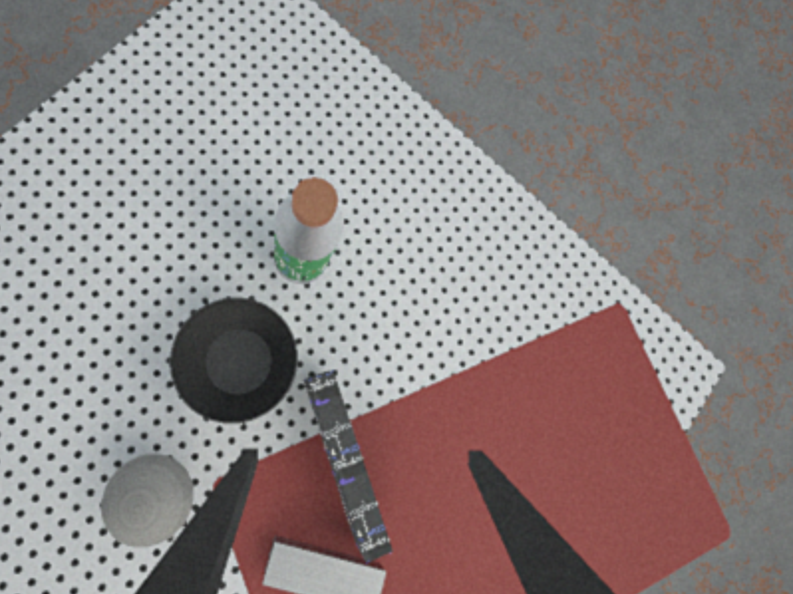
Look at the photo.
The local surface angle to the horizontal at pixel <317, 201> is 0 degrees.
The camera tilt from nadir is 17 degrees.
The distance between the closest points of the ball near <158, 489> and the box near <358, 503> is 11 cm.
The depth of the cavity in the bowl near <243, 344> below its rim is 5 cm.
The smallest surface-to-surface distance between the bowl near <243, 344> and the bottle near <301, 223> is 4 cm.
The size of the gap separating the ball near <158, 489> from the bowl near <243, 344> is 4 cm.
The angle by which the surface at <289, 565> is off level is 0 degrees.
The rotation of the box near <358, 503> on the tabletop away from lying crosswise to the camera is 70 degrees.
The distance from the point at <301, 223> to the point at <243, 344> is 16 cm.
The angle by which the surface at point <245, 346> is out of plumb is 90 degrees.
